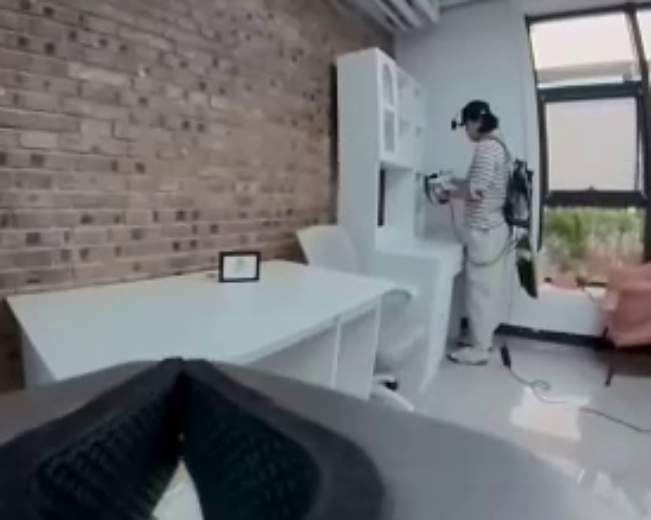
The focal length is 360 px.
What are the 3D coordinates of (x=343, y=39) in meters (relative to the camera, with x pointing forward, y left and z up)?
(2.160, -0.200, 1.430)

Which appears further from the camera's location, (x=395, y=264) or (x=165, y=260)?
(x=395, y=264)

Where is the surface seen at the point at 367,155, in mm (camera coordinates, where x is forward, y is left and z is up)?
(2005, -247, 567)

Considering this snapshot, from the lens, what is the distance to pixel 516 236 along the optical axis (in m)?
2.506

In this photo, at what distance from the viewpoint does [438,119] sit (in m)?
2.968

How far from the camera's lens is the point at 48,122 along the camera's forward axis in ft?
2.432

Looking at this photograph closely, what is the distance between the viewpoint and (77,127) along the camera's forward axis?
32.35 inches

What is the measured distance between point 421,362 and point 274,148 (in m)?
1.382

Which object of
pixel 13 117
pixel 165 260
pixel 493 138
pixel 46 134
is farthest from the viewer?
pixel 493 138

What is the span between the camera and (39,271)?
2.654 feet

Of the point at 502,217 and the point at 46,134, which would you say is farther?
the point at 502,217

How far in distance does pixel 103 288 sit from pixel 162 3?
3.448ft

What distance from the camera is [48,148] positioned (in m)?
0.761

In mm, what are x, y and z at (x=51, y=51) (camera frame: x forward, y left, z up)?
(691, 749, 588)

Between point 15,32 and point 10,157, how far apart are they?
374mm

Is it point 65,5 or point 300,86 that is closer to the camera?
point 65,5

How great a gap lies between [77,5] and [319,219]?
1.642 m

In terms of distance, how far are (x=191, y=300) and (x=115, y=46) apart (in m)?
0.863

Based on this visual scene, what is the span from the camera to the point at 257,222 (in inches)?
64.43

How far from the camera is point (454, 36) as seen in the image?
2778mm

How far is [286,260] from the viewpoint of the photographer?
188.4 centimetres

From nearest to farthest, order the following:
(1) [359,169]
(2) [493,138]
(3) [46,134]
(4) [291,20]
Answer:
(3) [46,134]
(4) [291,20]
(1) [359,169]
(2) [493,138]

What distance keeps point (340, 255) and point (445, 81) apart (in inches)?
77.41
